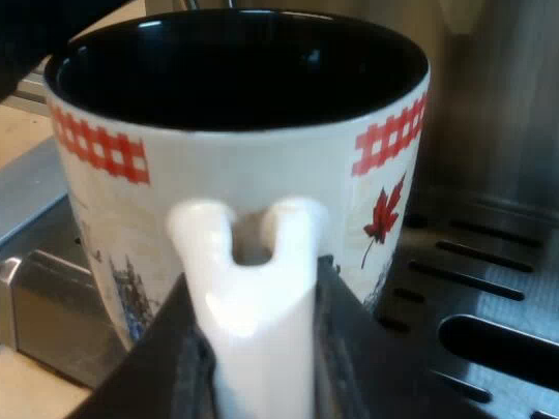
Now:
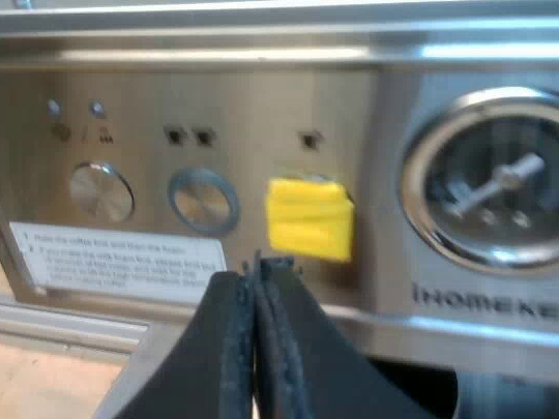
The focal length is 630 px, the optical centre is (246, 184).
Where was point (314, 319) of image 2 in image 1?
on the gripper
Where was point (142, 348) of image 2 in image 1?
hidden
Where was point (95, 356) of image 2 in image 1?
hidden
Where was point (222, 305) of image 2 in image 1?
on the gripper
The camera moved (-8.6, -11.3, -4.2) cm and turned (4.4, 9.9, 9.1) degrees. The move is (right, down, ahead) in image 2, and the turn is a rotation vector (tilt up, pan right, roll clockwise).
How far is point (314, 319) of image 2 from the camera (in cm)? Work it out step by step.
In image 1: it moves with the camera, so can't triangulate
Estimated depth: about 8.9 cm
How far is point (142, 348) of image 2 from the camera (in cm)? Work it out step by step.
In image 1: hidden, so can't triangulate
Estimated depth: about 51.0 cm
